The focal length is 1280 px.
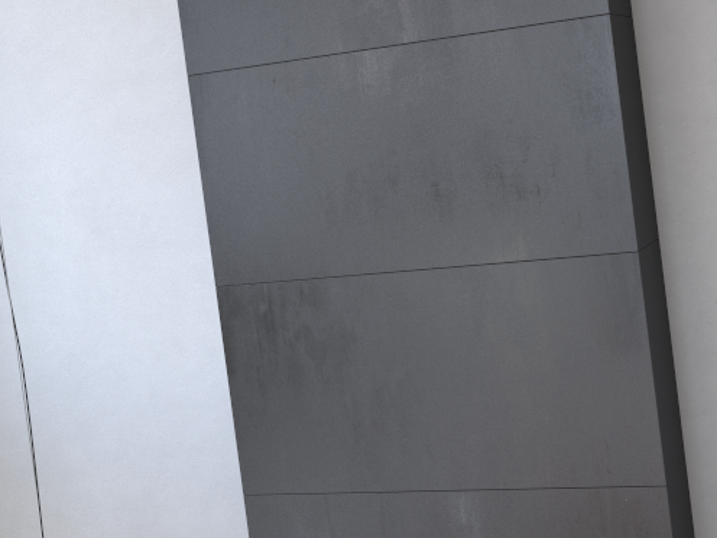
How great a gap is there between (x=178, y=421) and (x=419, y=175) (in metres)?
1.55

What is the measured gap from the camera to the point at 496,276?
409 cm

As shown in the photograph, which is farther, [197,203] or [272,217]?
[197,203]

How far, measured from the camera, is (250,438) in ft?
15.0

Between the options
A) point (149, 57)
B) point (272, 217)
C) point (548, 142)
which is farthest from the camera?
point (149, 57)

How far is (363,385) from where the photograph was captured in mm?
4346

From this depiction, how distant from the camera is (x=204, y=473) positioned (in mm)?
5050

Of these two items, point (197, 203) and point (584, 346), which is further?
point (197, 203)

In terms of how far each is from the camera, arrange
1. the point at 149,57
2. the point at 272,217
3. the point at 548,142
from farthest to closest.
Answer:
1. the point at 149,57
2. the point at 272,217
3. the point at 548,142

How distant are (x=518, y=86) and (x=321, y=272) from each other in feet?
3.07

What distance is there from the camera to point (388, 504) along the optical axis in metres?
4.37

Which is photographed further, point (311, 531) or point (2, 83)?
point (2, 83)

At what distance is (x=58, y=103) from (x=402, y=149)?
1.61m

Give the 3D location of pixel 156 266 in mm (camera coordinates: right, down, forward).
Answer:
(-762, -13, 5004)

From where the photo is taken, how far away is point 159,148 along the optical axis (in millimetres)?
4919

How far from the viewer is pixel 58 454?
5326 millimetres

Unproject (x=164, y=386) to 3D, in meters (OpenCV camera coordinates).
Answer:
(-0.74, 0.45, 5.07)

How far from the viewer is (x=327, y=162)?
14.0ft

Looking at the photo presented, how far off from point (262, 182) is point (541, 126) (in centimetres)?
101

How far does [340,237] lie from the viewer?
169 inches

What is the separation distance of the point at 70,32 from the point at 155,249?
898 millimetres

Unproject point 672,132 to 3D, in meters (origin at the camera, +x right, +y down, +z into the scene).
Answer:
(1.02, -0.44, 4.09)

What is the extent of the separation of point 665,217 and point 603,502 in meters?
0.94
